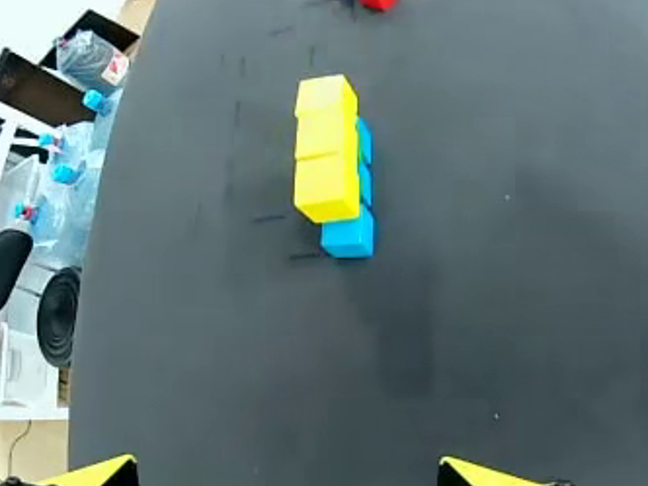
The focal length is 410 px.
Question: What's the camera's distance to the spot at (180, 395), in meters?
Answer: The camera is 0.332m from the spot at (180, 395).

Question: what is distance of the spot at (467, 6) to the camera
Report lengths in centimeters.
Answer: Somewhere near 34.3cm.

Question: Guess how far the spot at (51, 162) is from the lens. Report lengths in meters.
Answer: I'd say 1.229m.

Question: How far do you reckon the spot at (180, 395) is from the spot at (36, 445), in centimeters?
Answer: I'd say 184.2cm.

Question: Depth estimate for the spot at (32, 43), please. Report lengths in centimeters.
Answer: That's 169.4cm.

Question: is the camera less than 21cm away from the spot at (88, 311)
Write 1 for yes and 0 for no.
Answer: 0

